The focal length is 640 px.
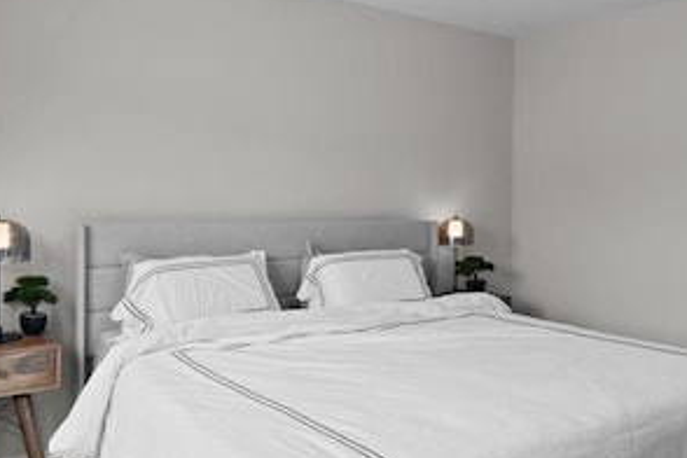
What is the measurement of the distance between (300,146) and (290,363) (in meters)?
1.71

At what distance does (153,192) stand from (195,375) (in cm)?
138

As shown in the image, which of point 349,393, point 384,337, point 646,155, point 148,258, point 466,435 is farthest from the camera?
point 646,155

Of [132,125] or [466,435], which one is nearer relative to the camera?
[466,435]

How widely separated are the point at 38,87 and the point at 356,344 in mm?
1850

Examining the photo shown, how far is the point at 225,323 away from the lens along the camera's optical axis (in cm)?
265

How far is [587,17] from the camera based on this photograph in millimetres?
4050

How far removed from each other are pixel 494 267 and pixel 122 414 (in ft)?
9.25

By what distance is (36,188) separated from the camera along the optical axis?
118 inches

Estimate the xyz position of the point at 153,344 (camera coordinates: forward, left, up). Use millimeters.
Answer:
(2453, 700, -430)

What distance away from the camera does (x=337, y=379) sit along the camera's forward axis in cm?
208

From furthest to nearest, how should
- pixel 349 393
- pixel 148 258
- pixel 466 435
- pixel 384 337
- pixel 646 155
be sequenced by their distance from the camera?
1. pixel 646 155
2. pixel 148 258
3. pixel 384 337
4. pixel 349 393
5. pixel 466 435

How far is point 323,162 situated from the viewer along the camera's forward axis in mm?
3804

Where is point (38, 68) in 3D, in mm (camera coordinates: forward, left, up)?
(2992, 1366, 724)

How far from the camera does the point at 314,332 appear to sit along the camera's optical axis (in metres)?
2.70

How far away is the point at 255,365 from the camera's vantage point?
2.26 meters

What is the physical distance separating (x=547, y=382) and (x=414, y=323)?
1.03m

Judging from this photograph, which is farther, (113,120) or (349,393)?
(113,120)

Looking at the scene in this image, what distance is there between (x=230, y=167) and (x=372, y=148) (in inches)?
37.3

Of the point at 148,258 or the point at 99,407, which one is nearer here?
the point at 99,407

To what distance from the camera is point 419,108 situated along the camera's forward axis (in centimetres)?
419

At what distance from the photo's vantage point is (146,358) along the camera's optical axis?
2.35 metres

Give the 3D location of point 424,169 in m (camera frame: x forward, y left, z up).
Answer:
(4.22, -0.54, 0.39)
